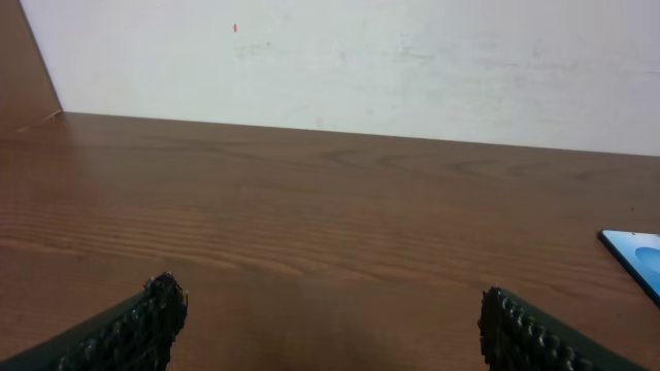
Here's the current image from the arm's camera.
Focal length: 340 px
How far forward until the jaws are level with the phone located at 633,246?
Around 23.2 cm forward.
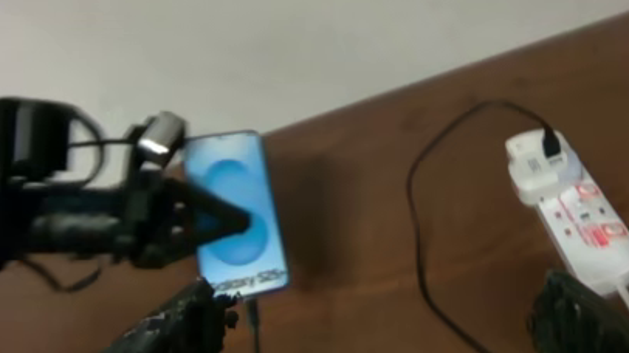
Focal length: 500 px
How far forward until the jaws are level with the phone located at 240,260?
Around 27.2 cm forward.
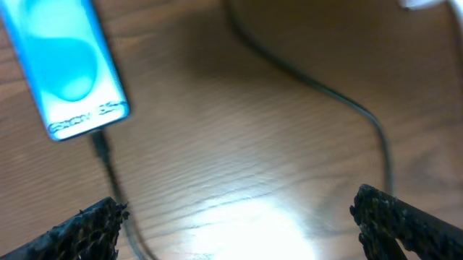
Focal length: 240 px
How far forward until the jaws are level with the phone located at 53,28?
Around 13.9 cm forward.
